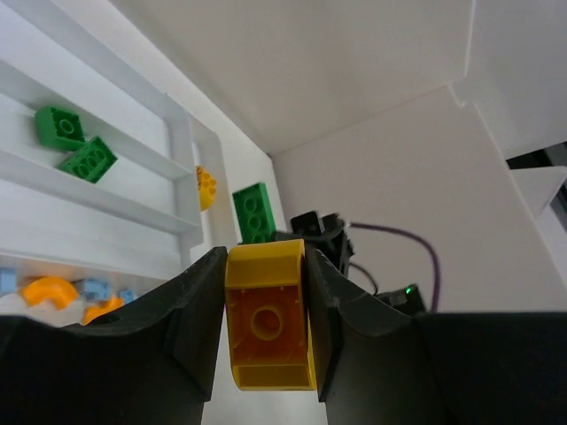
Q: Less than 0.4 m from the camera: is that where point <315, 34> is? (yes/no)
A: No
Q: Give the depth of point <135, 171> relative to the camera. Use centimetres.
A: 41.6
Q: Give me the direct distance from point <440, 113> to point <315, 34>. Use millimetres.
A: 418
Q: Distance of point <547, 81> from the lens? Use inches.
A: 38.1
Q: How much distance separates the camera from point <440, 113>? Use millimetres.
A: 882
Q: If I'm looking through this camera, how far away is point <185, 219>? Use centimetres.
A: 45.6
